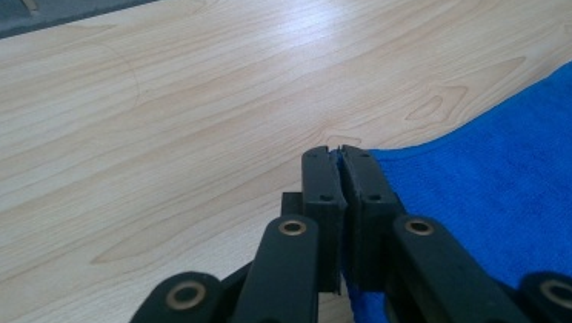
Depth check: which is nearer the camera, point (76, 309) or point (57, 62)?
Point (76, 309).
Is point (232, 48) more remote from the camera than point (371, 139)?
Yep.
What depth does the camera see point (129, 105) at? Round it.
8 in.
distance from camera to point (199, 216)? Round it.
7 in.
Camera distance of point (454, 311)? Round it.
2 in.
